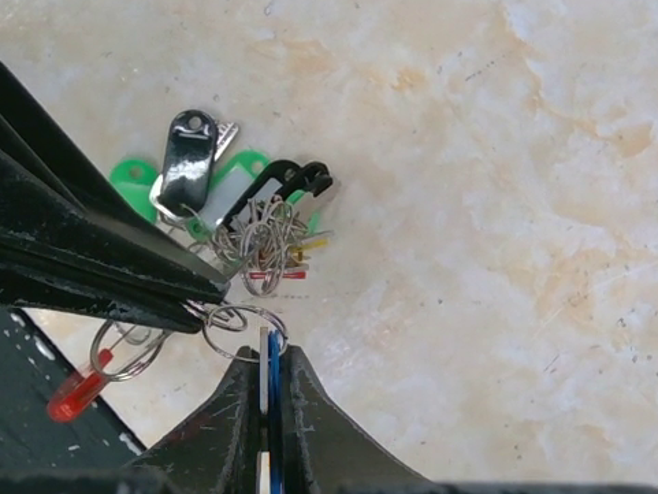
The z-distance from the camera to the surface at 653,69 is 294 mm.
A string stretched from the surface at 653,69 to the surface at 74,245 would measure 288 mm.
Going straight from the surface at 203,398 to the surface at 549,248 covers 184 mm.
From where the picture was taken, the surface at 549,248 is about 295 mm away.
As for the surface at 300,334 and the surface at 74,245, the farther away is the surface at 300,334.
The vector from the surface at 300,334 to the surface at 335,196 has a length of 68 mm.
